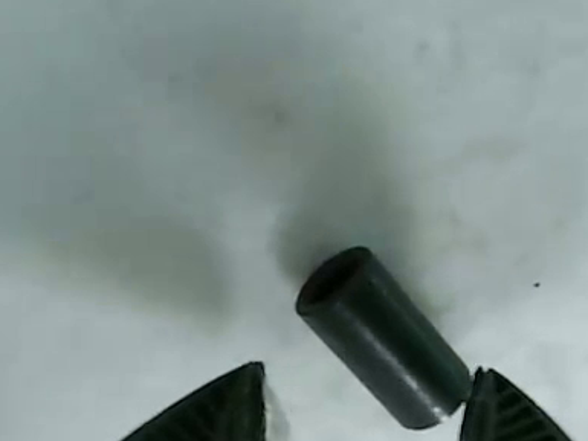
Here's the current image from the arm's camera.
Operator: Point (203, 173) is how far from the camera, in mm? Just the number.
Robot: 122
Operator: Determine the distance from point (203, 173) to point (544, 331). Answer in mm. Just the number.
Robot: 80
Operator: From the camera, how far is point (544, 331), in mm? Just the number.
Robot: 145
Operator: How far from the camera would you say point (6, 52) is, in mm? Just the number.
Robot: 111
Operator: Can you tell how far point (249, 99) is from the camera, in mm? Just the number.
Robot: 121
Operator: Please tell me the depth of point (205, 202) as seen from the camera. Answer in mm. Just the number.
Robot: 123
Operator: What's the z-distance of point (319, 278) from the camera, in mm? Just the number.
Robot: 127
Operator: Next, the distance between point (6, 52) and point (205, 202). Answer in mm. Just the number.
Robot: 39
